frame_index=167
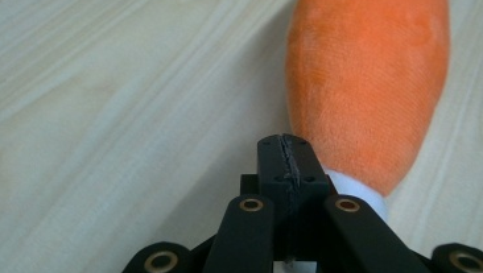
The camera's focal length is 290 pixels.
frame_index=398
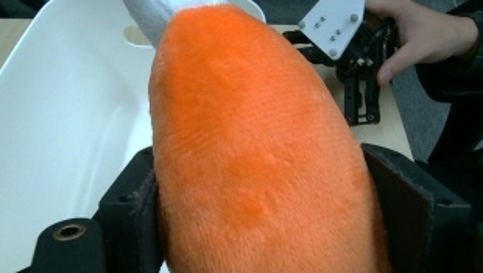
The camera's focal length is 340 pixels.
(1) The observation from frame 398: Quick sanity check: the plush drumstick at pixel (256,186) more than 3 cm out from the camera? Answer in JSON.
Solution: {"value": true}
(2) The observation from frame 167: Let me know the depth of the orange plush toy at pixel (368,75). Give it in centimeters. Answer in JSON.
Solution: {"value_cm": 11.1}
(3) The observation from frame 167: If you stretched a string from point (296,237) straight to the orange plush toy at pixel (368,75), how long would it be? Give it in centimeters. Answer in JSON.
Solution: {"value_cm": 7.1}
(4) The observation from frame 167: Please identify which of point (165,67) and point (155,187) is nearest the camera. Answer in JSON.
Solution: {"value": "point (155,187)"}
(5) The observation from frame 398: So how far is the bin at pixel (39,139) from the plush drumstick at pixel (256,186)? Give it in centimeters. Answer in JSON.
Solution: {"value_cm": 26.7}
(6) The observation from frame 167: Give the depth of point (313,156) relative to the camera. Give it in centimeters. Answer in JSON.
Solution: {"value_cm": 9.0}
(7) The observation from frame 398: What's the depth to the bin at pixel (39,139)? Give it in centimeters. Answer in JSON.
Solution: {"value_cm": 27.5}
